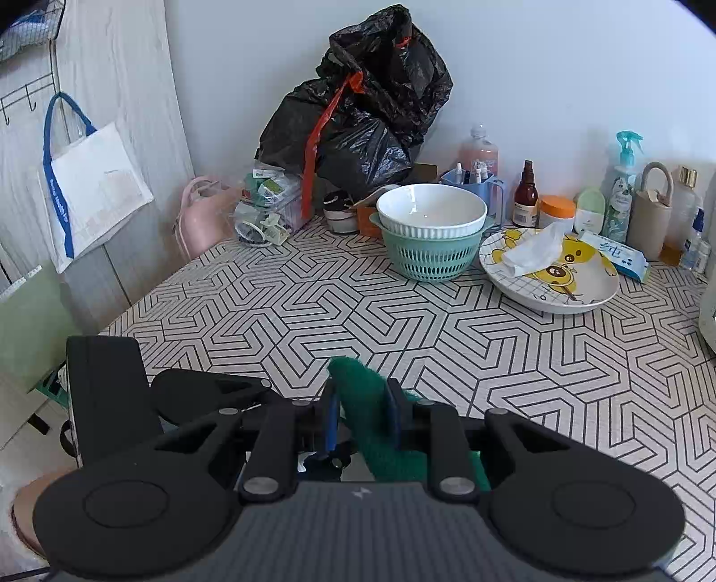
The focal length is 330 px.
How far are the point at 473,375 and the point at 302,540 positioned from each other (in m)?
0.296

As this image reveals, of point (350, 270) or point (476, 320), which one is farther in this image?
point (350, 270)

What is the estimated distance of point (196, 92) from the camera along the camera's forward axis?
0.746 m

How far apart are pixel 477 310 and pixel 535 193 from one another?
298mm

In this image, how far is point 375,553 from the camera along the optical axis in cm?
4.1

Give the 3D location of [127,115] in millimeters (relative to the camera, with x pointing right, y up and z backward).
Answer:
(-638, 536, -635)

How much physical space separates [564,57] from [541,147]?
18.2cm

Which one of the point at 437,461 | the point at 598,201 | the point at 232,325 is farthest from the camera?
the point at 598,201

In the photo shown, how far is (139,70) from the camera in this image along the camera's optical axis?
0.604 m

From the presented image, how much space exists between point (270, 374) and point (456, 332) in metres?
0.209

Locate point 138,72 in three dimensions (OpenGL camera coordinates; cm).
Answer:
(-62.7, 67.3, -60.3)

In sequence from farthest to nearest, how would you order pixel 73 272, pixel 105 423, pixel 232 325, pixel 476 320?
pixel 73 272, pixel 232 325, pixel 476 320, pixel 105 423

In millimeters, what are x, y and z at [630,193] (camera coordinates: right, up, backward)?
(464, 200, -403)

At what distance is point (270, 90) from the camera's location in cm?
66.9

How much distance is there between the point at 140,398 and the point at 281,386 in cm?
23.5

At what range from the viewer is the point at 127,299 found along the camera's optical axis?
0.820 metres

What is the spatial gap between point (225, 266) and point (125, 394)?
1.681 ft

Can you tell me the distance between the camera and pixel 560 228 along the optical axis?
1.293 ft

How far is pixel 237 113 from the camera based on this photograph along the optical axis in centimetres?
74.3

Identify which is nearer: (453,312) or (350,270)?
(453,312)

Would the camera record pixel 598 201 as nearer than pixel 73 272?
Yes

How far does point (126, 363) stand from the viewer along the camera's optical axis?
0.105 meters

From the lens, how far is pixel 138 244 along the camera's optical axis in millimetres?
808
